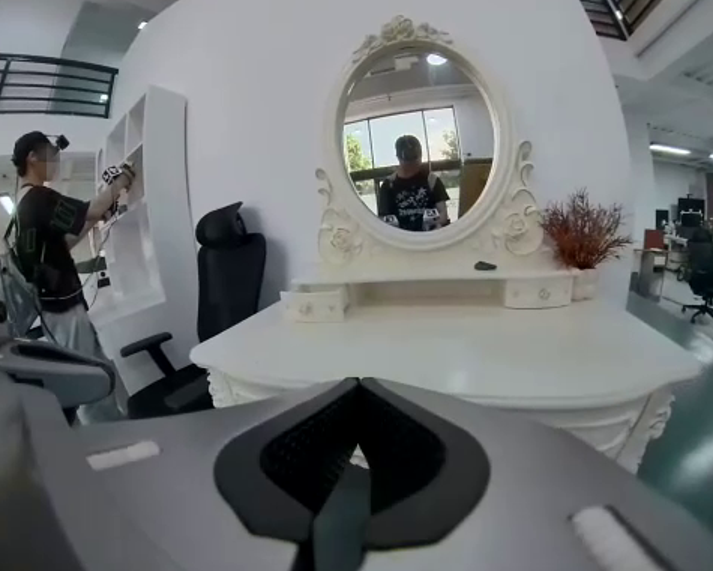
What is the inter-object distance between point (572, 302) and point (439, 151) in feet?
1.77

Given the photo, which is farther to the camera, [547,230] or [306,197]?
[306,197]

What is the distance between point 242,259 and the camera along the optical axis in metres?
0.83

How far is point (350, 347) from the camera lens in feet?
1.42

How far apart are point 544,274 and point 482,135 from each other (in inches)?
15.83

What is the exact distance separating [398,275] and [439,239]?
15.4 cm

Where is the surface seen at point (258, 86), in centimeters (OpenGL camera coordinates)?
(-42.3, 82.8, -72.1)

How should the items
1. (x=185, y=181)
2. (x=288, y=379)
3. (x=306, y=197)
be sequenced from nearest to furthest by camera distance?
(x=288, y=379) → (x=306, y=197) → (x=185, y=181)

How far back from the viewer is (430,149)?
1.850 ft

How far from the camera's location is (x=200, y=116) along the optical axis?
2.961 feet

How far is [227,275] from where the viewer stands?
0.88m

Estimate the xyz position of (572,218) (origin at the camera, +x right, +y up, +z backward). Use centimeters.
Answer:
(53.8, 15.9, -41.7)

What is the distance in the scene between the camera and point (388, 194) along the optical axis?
0.63 m

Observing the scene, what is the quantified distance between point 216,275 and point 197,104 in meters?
0.98

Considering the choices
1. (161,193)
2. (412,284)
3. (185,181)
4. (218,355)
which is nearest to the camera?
(218,355)

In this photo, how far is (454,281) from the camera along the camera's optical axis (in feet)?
1.81

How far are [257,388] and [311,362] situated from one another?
0.359ft

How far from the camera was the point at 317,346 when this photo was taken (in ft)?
1.49

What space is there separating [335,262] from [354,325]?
0.26 meters

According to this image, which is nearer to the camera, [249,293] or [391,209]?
[391,209]

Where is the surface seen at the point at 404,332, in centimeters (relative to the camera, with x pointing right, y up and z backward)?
(9.9, -9.9, -46.3)

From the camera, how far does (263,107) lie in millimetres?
739

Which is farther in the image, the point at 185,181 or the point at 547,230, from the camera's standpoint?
the point at 185,181
